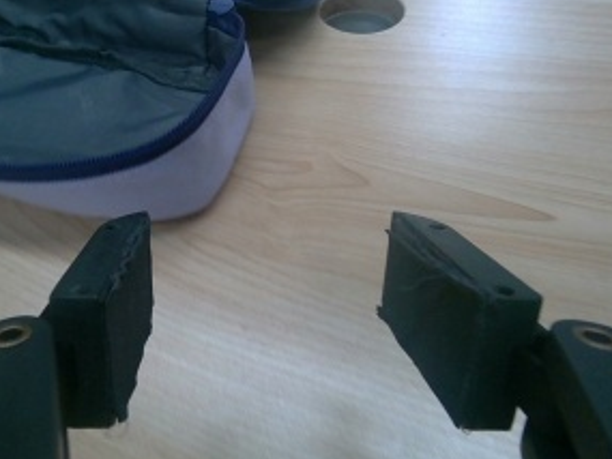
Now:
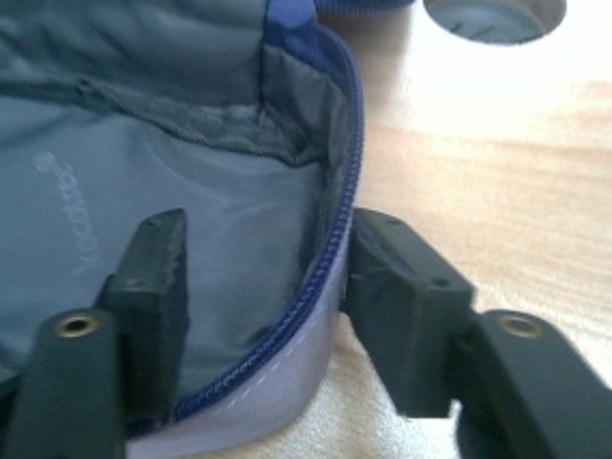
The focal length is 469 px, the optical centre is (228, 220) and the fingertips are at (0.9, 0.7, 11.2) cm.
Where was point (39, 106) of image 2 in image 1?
[73, 65]
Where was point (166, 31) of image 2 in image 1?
[153, 19]
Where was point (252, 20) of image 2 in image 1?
[200, 11]
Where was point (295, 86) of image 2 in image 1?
[223, 50]
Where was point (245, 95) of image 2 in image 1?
[200, 59]
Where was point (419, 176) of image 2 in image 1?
[301, 99]
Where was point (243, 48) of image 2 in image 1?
[196, 28]
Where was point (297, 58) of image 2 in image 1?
[224, 32]
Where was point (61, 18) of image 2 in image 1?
[93, 13]
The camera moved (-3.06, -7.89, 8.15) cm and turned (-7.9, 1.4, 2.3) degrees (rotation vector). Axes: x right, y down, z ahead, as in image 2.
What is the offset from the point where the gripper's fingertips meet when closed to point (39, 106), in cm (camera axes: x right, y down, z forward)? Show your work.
Same point in image 1: (73, 65)
Lens distortion: small
With the camera's turn undone = (73, 65) rotated by (7.9, -1.4, -2.3) degrees = (43, -5)
Disparity in y = -5 - 106 = -111 px
Pixels from centre = -5 - 220 = -225 px
Depth = (focal length · move down - pixels from centre · move ahead) / disparity = (469 · (-7.89) - (-225) · 8.15) / (-111) = (-3700.41 - (-1833.75)) / (-111) = -1866.66 / (-111) = 16.8 cm
Right of the camera = (x - centre x) · depth / focal length = (39 - 228) · 16.8 / 469 = -6.8 cm
Down from the camera = (y - centre y) · depth / focal length = (106 - 220) · 16.8 / 469 = -4.1 cm
From the fingertips = (right, down, depth) - fingertips = (-6.8, -4.1, 16.8) - (0.9, 0.7, 11.2) = (-7.7, -4.8, 5.6) cm
Between the fingers? no
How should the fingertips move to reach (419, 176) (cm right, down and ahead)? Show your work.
Same point in image 1: (301, 99)
Lens distortion: small
With the camera's turn undone = (301, 99) rotated by (7.9, -1.4, -2.3) degrees = (286, 25)
Disparity in y = 25 - 176 = -151 px
Pixels from centre = 25 - 220 = -195 px
Depth = (focal length · move down - pixels from centre · move ahead) / disparity = (469 · (-7.89) - (-195) · 8.15) / (-151) = (-3700.41 - (-1589.25)) / (-151) = -2111.16 / (-151) = 14.0 cm
Right of the camera = (x - centre x) · depth / focal length = (419 - 228) · 14.0 / 469 = 5.7 cm
Down from the camera = (y - centre y) · depth / focal length = (176 - 220) · 14.0 / 469 = -1.3 cm
From the fingertips = (right, down, depth) - fingertips = (5.7, -1.3, 14.0) - (0.9, 0.7, 11.2) = (4.8, -2.0, 2.8) cm
Between the fingers? no
